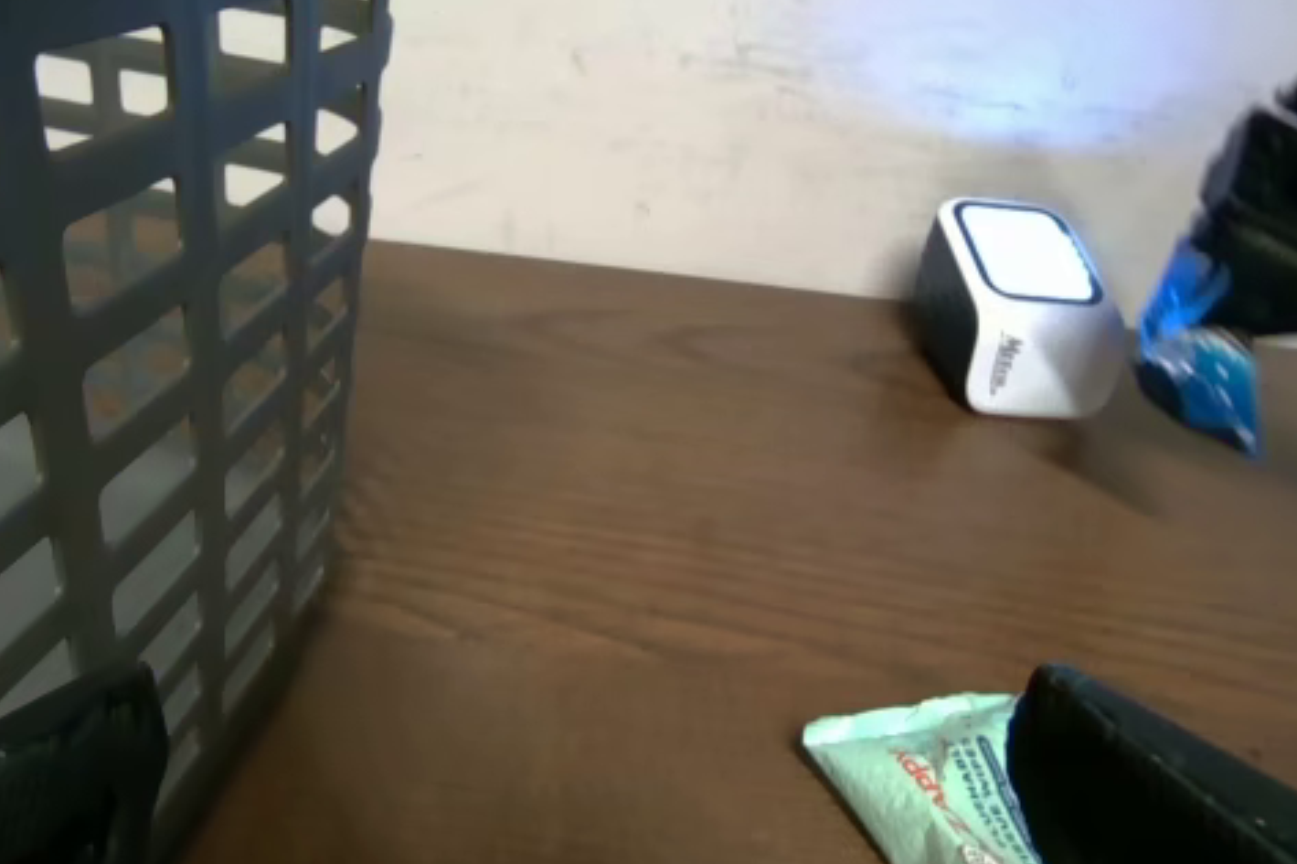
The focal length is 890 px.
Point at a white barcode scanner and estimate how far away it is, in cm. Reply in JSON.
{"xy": [1018, 314], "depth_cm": 46.7}
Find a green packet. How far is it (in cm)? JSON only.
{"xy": [914, 761], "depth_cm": 27.0}
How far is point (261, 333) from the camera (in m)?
0.192
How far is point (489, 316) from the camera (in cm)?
53.7
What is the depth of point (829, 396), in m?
0.503
